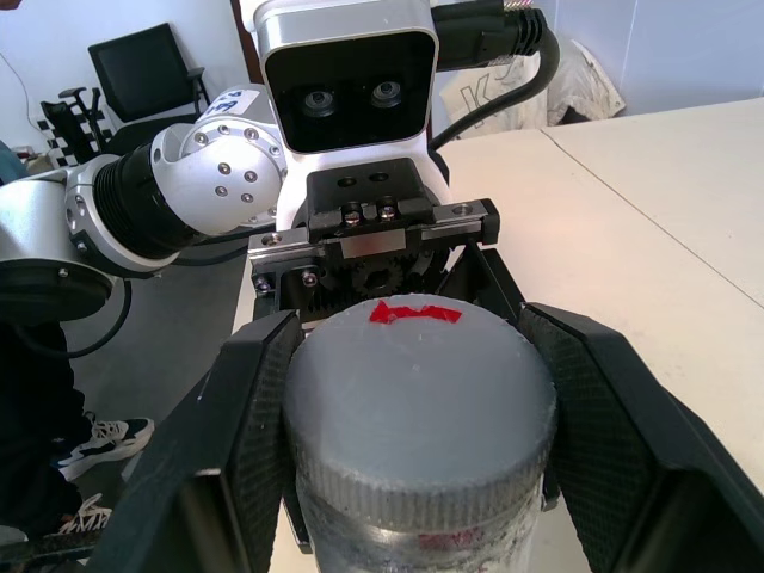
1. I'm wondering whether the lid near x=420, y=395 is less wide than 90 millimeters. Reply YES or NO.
YES
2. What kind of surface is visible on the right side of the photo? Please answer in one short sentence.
It is a pale, flat tabletop with a thin dark line across it.
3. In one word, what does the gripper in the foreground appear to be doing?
Grasping
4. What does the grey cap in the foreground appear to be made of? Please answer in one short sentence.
It appears to be made of plastic.
